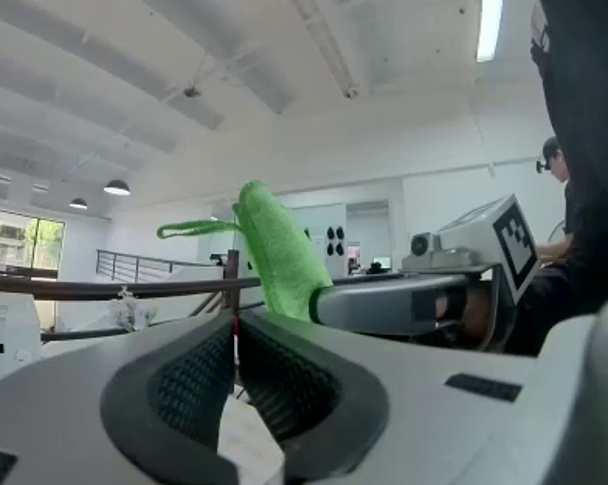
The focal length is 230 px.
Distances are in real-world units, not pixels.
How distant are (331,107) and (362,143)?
767mm

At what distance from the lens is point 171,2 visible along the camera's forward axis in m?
1.36

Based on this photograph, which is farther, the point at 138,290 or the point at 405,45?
the point at 405,45

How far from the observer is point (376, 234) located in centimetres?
508.6

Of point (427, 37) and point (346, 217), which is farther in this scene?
point (346, 217)

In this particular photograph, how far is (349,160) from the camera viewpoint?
312.3 cm

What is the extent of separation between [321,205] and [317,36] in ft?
11.26

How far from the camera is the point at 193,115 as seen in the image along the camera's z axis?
3271 mm

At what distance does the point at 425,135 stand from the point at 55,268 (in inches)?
339.12

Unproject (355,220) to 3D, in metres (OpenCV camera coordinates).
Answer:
(1.123, -0.450, 5.188)

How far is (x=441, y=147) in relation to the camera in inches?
109.03

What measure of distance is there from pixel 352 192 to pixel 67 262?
7.32 meters

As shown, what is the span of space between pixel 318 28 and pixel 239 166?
244.1 centimetres

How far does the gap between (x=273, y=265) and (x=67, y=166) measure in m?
6.67

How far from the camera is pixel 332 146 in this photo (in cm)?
320.1

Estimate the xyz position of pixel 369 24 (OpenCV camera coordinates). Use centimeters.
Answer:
(86.1, -220.6, 189.3)

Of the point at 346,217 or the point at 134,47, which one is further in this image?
the point at 346,217

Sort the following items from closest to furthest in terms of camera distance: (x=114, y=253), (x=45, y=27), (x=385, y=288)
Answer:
(x=385, y=288), (x=45, y=27), (x=114, y=253)

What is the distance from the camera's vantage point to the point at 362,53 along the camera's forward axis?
2341mm

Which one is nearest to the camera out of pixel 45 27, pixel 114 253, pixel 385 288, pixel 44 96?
pixel 385 288

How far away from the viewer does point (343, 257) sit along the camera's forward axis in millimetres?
4934

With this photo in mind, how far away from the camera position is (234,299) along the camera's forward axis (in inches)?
67.14

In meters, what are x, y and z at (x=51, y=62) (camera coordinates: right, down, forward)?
(-3.330, -2.434, 1.384)
